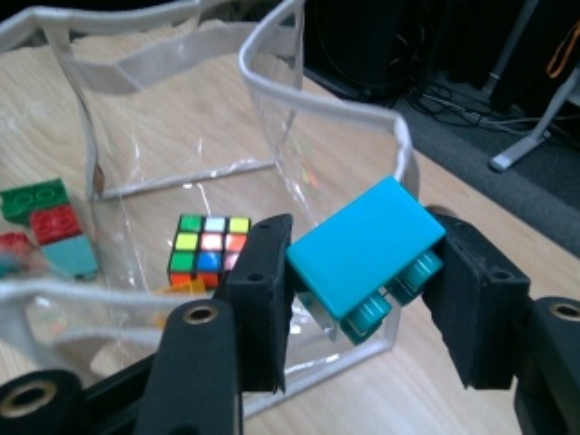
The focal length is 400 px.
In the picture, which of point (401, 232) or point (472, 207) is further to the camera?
point (472, 207)

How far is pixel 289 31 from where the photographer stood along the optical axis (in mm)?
313

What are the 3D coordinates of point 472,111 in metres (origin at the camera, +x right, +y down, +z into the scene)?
(0.906, -0.527, 1.880)

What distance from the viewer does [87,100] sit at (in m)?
0.28

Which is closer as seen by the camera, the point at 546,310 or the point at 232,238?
the point at 546,310

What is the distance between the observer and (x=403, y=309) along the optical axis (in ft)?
1.15

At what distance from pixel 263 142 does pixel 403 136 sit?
33.6 cm

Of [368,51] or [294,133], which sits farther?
[368,51]

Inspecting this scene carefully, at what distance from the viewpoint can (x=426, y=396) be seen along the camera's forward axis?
0.30 meters

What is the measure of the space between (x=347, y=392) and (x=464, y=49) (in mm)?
2153

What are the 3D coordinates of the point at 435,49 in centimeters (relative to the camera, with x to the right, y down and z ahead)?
(59.1, -67.9, 154.1)

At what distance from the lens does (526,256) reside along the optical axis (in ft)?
1.34

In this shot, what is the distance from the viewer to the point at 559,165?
168.8 centimetres

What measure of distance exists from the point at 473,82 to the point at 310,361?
2198 mm

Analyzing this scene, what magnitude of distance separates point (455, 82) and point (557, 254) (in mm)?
1970

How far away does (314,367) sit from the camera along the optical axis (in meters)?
0.30

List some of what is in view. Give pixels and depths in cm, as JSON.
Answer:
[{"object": "teal brick", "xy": [363, 247], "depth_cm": 8.6}]

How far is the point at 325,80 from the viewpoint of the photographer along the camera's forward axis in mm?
1790
